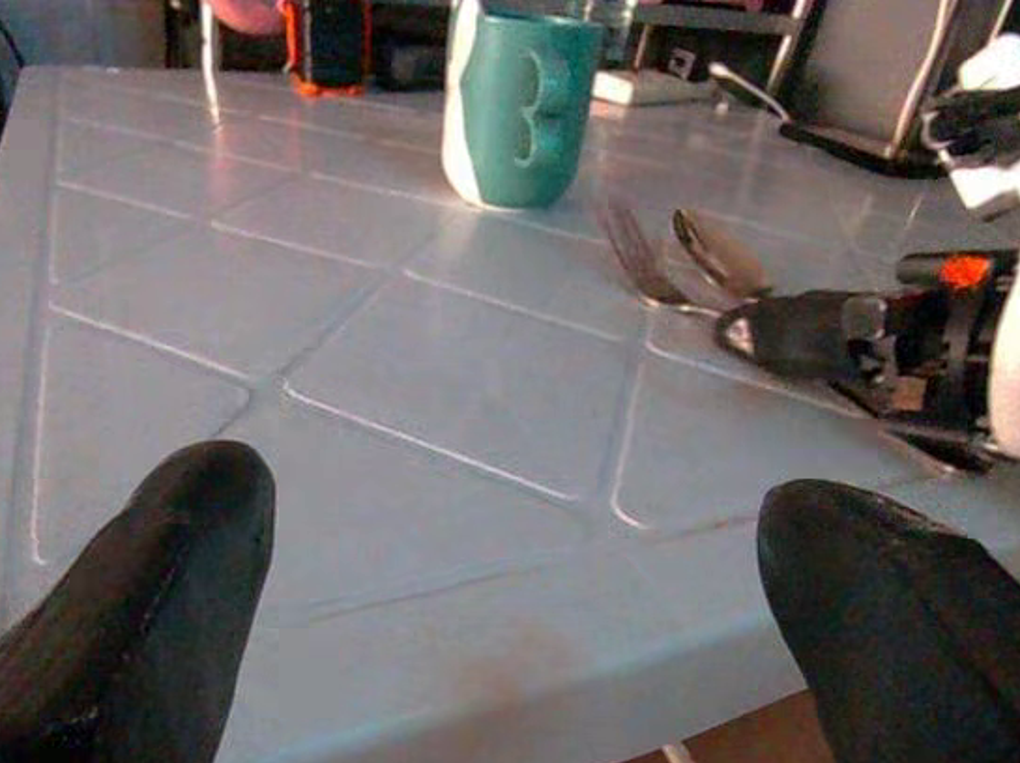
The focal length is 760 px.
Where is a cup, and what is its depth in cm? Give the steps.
Location: (519, 70)
Opposite edges: (446, 97), (586, 121)
Apparent span = √((586 − 446)² + (121 − 97)²) = 142 px
Real span ≈ 7.3 cm
Depth = focal length × real span / apparent span = 760 × 7.3 / 142 = 39.1 cm
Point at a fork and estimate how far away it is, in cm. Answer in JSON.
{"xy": [618, 223], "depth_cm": 41.0}
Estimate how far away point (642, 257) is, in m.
0.361
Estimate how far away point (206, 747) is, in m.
0.080
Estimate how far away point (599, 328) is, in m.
0.293
